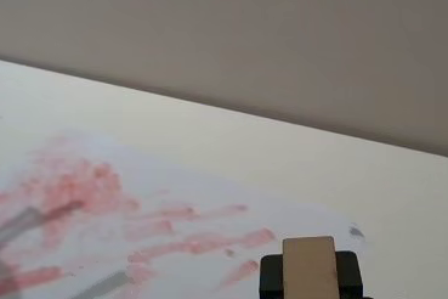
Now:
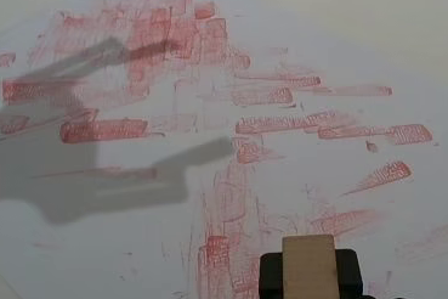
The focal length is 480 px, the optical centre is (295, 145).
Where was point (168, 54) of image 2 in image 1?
[74, 210]
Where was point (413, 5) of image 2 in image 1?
[262, 137]
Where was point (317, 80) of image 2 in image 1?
[190, 210]
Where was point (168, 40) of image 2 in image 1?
[74, 200]
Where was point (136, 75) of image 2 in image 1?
[49, 232]
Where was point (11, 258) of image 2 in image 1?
out of view
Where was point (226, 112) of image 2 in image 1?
[121, 248]
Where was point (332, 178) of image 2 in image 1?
[201, 282]
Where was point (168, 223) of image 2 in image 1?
out of view
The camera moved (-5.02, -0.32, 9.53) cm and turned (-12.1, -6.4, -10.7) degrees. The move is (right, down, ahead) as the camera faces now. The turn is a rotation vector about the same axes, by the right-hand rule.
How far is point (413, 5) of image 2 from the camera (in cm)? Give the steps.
In image 1: (262, 137)
Lens distortion: small
With the camera's turn undone = (262, 137) rotated by (12.1, 6.4, 10.7) degrees = (327, 33)
Shift in x = 327 - 413 = -86 px
Pixels from centre = 327 - 295 = 32 px
Depth = (focal length * move right - pixels from centre * move ahead) / shift = (480 * (-5.02) - 32 * 9.53) / (-86) = (-2409.6 - 304.96) / (-86) = -2714.56 / (-86) = 31.6 cm
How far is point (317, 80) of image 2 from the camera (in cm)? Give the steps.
In image 1: (190, 210)
Lens distortion: small
With the camera's turn undone = (190, 210) rotated by (12.1, 6.4, 10.7) degrees = (245, 93)
Shift in x = 245 - 317 = -72 px
Pixels from centre = 245 - 295 = -50 px
Depth = (focal length * move right - pixels from centre * move ahead) / shift = (480 * (-5.02) - (-50) * 9.53) / (-72) = (-2409.6 - (-476.5)) / (-72) = -1933.1 / (-72) = 26.8 cm
